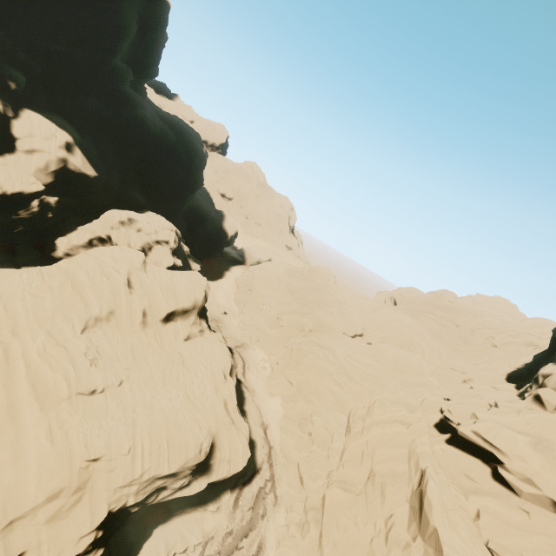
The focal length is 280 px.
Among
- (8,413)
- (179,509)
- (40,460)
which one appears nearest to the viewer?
(40,460)

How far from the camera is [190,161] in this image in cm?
6006

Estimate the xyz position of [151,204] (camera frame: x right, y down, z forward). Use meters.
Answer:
(-24.58, -14.28, 54.06)

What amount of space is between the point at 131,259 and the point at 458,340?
47456mm

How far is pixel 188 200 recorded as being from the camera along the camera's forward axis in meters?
64.2

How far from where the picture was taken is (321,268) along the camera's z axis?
61.0m

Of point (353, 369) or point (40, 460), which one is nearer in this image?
point (40, 460)

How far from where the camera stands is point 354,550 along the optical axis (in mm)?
12930

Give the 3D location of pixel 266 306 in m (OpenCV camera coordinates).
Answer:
(-2.25, 5.41, 53.22)

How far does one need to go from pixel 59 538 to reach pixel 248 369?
93.9 feet

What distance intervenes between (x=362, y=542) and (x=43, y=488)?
52.1ft

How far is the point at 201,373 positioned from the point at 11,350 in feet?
44.2

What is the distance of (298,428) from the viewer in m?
33.0

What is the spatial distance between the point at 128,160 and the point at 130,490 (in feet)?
170

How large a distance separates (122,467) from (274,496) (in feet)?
51.9

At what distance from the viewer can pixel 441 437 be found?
15195 millimetres

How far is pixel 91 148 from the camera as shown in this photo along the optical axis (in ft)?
138

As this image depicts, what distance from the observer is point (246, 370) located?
41625 millimetres

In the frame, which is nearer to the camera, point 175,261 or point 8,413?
point 8,413

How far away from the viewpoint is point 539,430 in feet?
39.5

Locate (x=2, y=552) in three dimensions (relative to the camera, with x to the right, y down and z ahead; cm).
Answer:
(-1263, 1260, 1273)

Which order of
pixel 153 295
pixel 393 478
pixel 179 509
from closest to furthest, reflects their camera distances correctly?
pixel 393 478
pixel 179 509
pixel 153 295

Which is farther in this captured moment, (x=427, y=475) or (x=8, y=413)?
(x=8, y=413)
